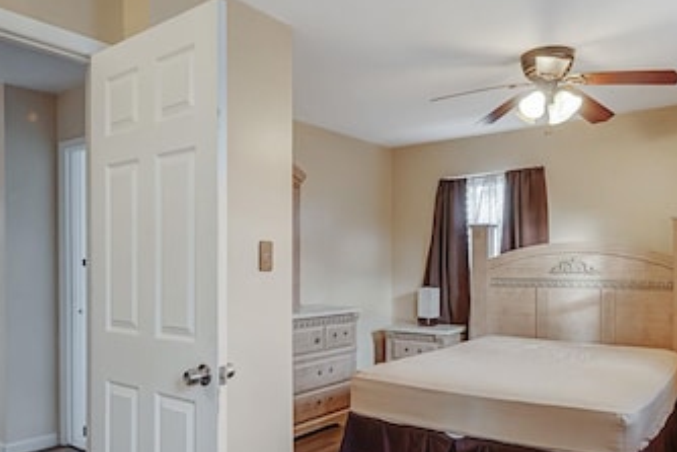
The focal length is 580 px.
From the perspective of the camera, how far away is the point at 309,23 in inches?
119

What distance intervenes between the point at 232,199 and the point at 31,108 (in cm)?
234

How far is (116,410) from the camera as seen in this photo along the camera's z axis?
215cm

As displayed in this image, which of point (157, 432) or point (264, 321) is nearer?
point (157, 432)

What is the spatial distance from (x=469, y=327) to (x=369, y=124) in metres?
2.07

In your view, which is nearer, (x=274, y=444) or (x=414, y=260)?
(x=274, y=444)

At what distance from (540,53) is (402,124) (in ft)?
6.51

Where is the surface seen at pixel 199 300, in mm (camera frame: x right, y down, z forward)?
(-439, 244, 1853)

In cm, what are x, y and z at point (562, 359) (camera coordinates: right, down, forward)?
(151, 91, 380)

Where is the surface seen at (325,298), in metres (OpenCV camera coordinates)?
(-0.11, 0.69, 5.34)

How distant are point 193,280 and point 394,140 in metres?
4.24

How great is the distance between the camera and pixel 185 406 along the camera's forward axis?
73.7 inches

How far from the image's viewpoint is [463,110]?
15.3ft

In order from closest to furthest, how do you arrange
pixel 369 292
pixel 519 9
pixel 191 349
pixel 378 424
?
pixel 191 349 < pixel 519 9 < pixel 378 424 < pixel 369 292

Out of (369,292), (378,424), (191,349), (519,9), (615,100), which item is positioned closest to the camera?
(191,349)

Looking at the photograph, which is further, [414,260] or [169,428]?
[414,260]

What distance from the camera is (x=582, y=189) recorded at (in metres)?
4.93

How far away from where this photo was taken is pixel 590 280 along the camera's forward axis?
4661 mm

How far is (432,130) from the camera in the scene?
540 cm

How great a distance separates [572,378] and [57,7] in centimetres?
307

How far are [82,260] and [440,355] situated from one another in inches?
103

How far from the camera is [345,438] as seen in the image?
136 inches

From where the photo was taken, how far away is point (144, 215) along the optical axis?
81.7 inches
